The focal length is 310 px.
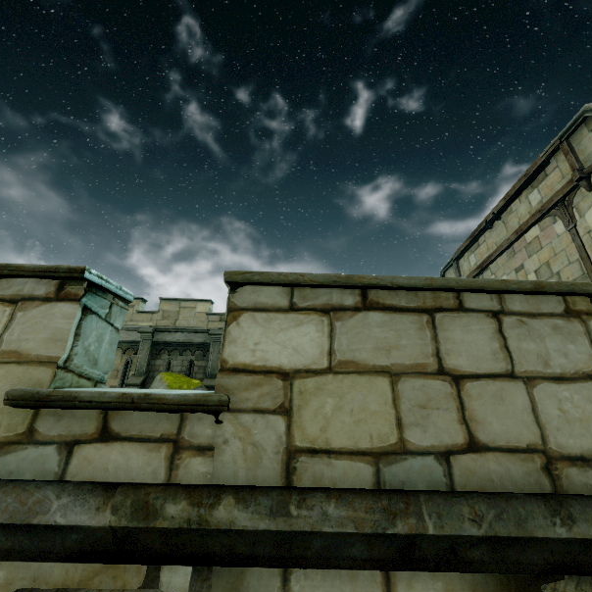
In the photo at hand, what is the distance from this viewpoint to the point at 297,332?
195cm

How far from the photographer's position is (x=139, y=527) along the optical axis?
137cm

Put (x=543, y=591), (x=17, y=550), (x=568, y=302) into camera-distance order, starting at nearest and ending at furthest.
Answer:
(x=17, y=550), (x=543, y=591), (x=568, y=302)

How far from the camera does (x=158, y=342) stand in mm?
14353

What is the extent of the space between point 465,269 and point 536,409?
683 inches

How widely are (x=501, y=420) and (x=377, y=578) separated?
3.38 ft

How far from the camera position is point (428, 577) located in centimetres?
145

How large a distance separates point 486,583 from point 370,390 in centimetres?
97

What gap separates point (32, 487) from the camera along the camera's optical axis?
142cm

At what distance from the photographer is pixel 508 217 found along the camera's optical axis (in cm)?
1396

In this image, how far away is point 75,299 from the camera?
2013mm

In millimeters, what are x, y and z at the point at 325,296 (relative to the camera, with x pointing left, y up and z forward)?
(-194, -7, 2059)

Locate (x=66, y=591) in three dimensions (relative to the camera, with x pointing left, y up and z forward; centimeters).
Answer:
(102, -131, 136)

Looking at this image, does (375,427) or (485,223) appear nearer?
(375,427)

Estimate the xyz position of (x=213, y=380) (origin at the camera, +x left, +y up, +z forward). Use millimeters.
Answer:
(3584, -3683, 13434)

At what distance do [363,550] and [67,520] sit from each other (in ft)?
4.35

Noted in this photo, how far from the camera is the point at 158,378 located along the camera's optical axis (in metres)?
12.5

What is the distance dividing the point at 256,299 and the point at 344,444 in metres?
0.99

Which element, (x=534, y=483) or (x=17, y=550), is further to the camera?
(x=534, y=483)

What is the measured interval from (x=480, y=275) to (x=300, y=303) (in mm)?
16519

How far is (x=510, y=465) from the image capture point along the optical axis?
5.49 ft

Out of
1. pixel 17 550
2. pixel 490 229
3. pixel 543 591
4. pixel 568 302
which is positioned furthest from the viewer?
pixel 490 229

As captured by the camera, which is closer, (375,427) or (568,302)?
(375,427)
